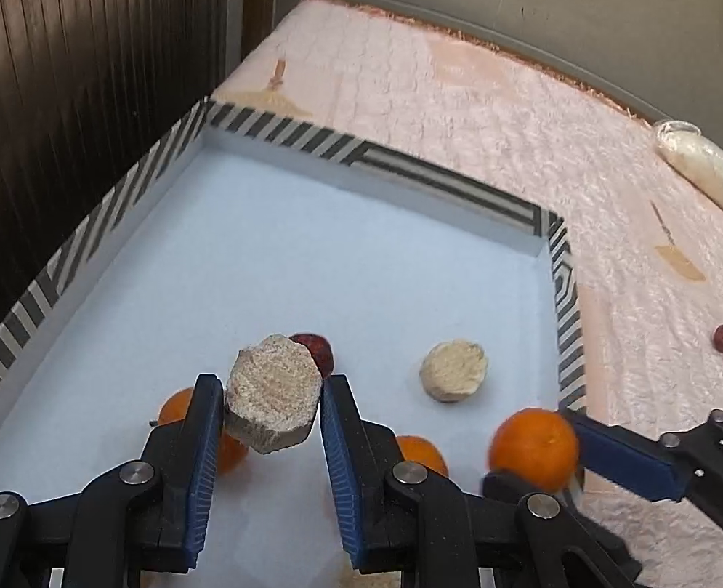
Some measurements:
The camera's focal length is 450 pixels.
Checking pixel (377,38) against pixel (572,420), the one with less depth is pixel (572,420).
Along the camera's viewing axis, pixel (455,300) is 229 mm out.
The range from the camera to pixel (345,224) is 242 mm.
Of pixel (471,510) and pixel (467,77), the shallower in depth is pixel (471,510).
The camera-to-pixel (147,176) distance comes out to 195 mm.
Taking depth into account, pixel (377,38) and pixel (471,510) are 493 mm apart.
